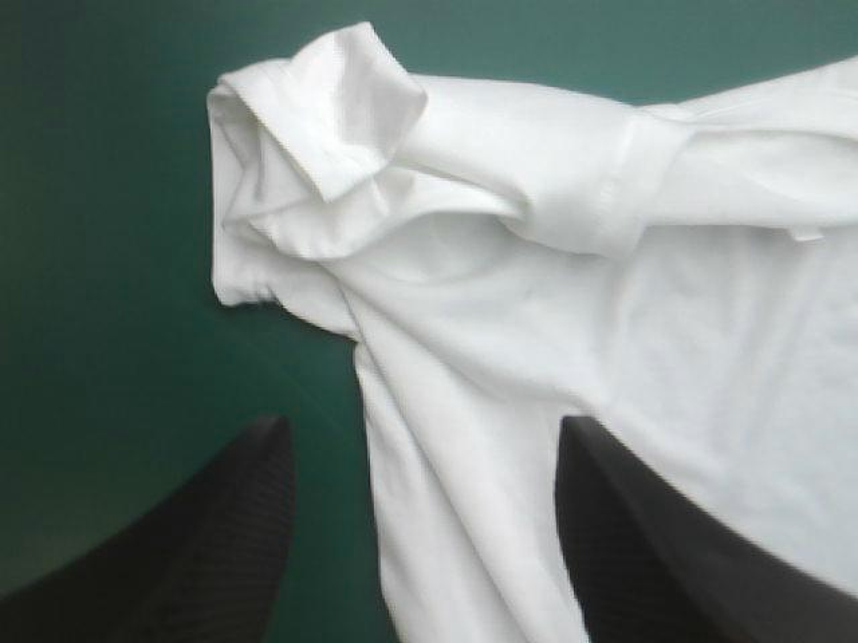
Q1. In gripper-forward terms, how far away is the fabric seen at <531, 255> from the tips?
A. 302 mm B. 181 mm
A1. B

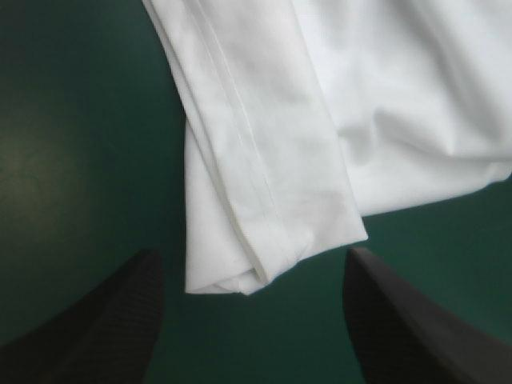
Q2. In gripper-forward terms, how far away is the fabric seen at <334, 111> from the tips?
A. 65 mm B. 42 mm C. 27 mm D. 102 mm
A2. D

